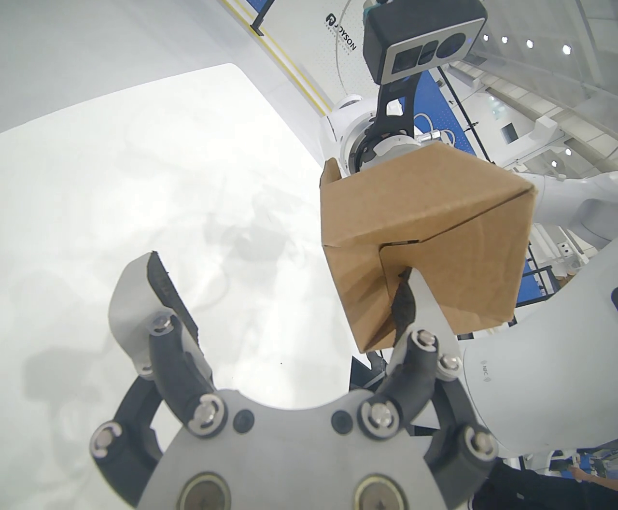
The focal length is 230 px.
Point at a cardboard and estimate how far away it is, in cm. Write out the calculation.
Location: (441, 211)
Opposite edges: (327, 259), (530, 226)
Size in the image = √((530 - 327)² + (259 - 226)²) = 206 px
True size ≈ 8.2 cm
Distance = focal length × true size / size in the image = 230 × 8.2 / 206 = 9.2 cm
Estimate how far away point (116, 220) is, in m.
0.256
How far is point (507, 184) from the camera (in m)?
0.083
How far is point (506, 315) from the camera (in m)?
0.112
